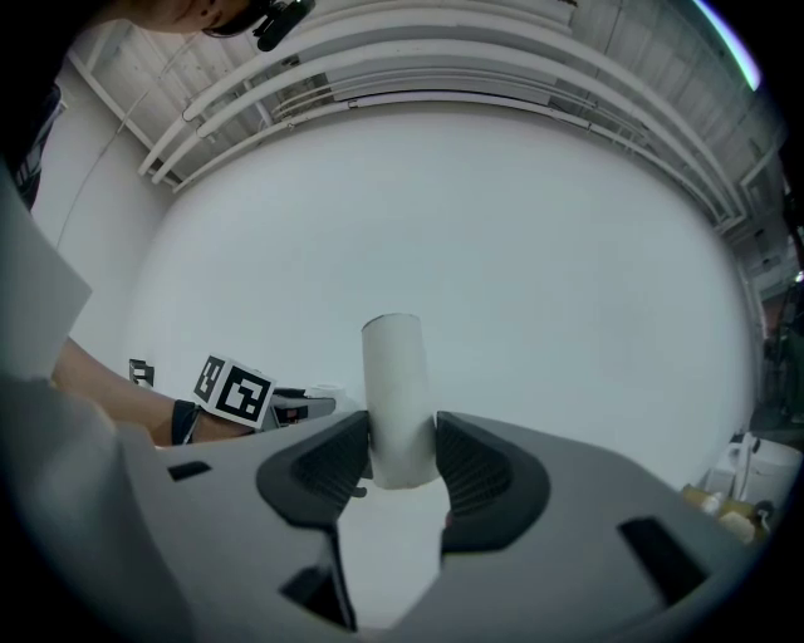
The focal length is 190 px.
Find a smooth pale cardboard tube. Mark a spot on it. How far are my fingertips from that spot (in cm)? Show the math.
Where the fingertips would meet: at (390, 405), depth ≈ 10.7 cm
Smooth pale cardboard tube: at (398, 391), depth ≈ 10.6 cm
Forward = object depth - fingertip depth = 10.6 - 10.7 = -0.1 cm
Right of the fingertips ≈ 0.5 cm
Down from the fingertips ≈ -0.9 cm
Straight-line distance = √(forward² + right² + down²) = √((-0.1)² + 0.5² + (-0.9)²) = 1.0 cm
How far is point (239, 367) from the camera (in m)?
0.159
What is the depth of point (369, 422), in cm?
10.7
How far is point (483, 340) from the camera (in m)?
0.369
